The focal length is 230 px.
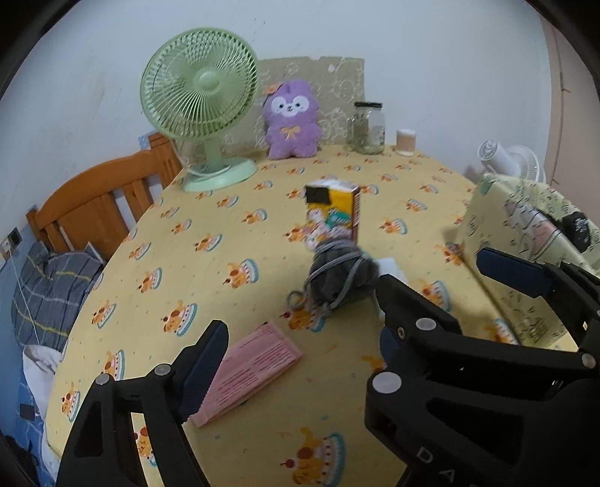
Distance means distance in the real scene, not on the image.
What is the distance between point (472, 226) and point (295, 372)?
8.35 inches

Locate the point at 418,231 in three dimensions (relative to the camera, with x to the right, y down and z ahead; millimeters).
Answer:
(144, -38, 260)

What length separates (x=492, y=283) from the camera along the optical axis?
6.52 inches

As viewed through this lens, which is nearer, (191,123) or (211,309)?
(211,309)

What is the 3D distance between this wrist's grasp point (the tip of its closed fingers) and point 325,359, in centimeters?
4.3

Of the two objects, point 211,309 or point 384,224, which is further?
point 384,224

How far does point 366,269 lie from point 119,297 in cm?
26.9

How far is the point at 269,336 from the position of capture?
6.41 inches

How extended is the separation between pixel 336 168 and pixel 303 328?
36.9 centimetres

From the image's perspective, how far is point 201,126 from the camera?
0.311 metres

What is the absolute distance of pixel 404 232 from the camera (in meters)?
0.260

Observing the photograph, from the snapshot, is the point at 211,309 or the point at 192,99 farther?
the point at 192,99

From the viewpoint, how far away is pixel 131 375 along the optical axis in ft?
0.451

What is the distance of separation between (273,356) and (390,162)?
0.500 m

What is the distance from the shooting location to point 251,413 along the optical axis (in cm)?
12.4

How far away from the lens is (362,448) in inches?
3.98

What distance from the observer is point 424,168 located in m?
0.443

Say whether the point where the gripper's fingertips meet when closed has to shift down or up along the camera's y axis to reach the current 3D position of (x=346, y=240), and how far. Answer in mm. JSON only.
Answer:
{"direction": "up", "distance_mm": 52}

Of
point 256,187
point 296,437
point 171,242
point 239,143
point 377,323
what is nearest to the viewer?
point 296,437

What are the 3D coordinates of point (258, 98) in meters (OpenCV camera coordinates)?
(-0.117, -0.438, 0.499)

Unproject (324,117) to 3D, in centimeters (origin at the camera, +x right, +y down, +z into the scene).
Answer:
(6.1, -40.5, 55.5)

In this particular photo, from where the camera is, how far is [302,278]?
0.708ft

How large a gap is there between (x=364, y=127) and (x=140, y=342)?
23.54 inches

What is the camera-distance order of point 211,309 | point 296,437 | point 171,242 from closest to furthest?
point 296,437 → point 211,309 → point 171,242

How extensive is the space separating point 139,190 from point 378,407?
2.619ft

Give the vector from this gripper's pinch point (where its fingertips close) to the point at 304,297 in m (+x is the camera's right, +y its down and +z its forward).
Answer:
(0.002, -0.005, 0.063)

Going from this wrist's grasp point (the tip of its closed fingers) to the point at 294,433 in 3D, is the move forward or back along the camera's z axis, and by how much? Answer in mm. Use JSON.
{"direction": "back", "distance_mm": 18}
